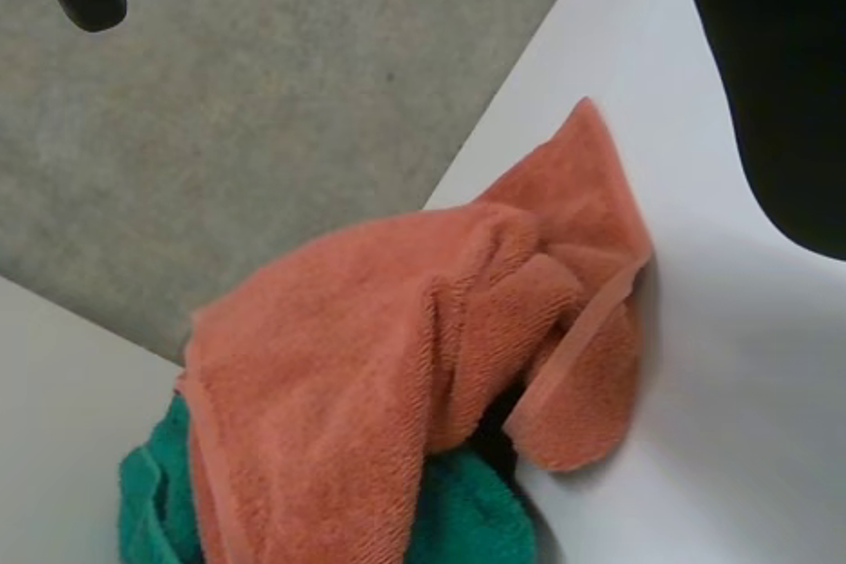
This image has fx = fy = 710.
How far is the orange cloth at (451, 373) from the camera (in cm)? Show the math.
Physical size ≈ 22.0 cm
Endpoints: (197, 506), (634, 278)
Size in pixels = sqrt((634 - 197)^2 + (506 - 278)^2) = 493 px
Distance from the camera = focal length * physical size / size in pixels = 710 * 22.0 / 493 = 31.7 cm
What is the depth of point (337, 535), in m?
0.26
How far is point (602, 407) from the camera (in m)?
0.29
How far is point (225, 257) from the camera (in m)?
0.71
